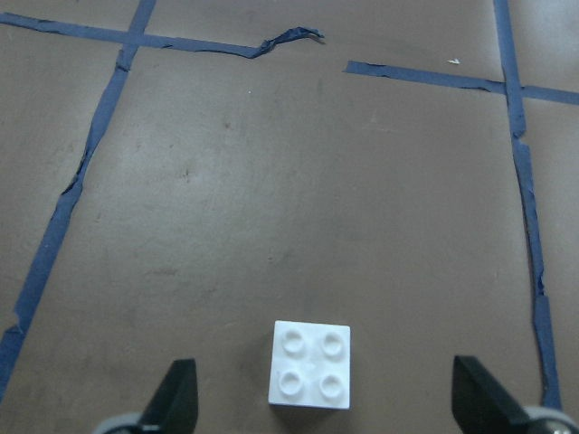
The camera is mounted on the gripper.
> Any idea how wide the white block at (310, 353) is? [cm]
Just about 3.1 centimetres.
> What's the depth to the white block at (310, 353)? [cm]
16.9 centimetres from the camera.
